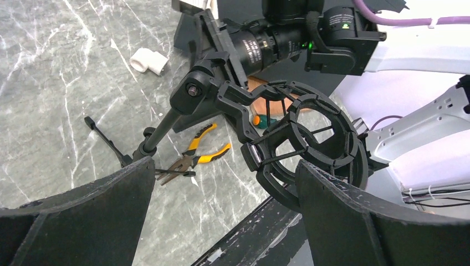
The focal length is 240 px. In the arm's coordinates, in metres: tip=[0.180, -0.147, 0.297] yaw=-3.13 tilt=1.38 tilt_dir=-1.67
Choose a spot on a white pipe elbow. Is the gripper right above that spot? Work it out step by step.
White pipe elbow: at (147, 59)
Spot straight below the gripper: (138, 215)
Offset right in the picture ~ -0.040 m, ignoring height (the point only appears right of the landing spot because of the viewpoint)
Offset up in the picture ~ 0.274 m
Picture right, in the arm's axes = (cos(yaw), sin(yaw)) = (cos(-3.13), sin(-3.13)) = (-1.000, -0.012)
Picture up, in the arm's axes = (-sin(yaw), cos(yaw)) = (0.012, -1.000)
Move = offset right * picture right + offset up * picture up = -0.040 * (-1.000, -0.012) + 0.274 * (0.012, -1.000) = (0.043, -0.274) m
New position = tip + move = (0.180, -0.147) + (0.043, -0.274) = (0.223, -0.421) m
Length of the move = sqrt(0.043**2 + (-0.274)**2) = 0.277 m
Lined up (within 0.02 m)? 0.277 >= 0.02, so no
